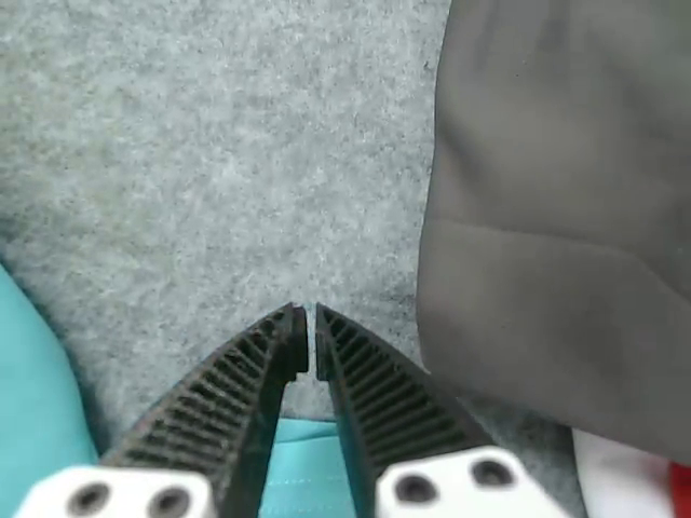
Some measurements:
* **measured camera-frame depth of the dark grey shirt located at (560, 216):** 0.12 m
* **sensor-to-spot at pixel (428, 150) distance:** 0.16 m
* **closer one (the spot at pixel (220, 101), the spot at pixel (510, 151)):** the spot at pixel (510, 151)
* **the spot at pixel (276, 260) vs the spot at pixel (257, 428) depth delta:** 0.06 m
